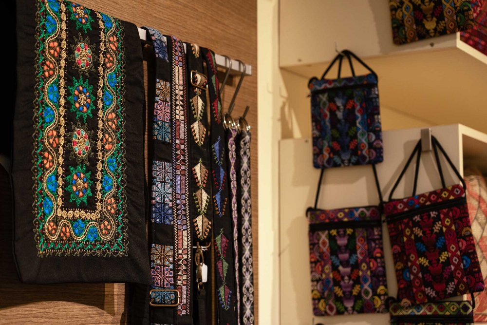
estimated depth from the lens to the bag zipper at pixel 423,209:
191 centimeters.
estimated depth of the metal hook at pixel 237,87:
190 centimeters.
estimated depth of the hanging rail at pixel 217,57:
187 centimeters.
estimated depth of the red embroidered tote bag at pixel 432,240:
189 centimeters.
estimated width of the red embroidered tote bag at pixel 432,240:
17 centimeters.
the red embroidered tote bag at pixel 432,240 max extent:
33 centimeters.
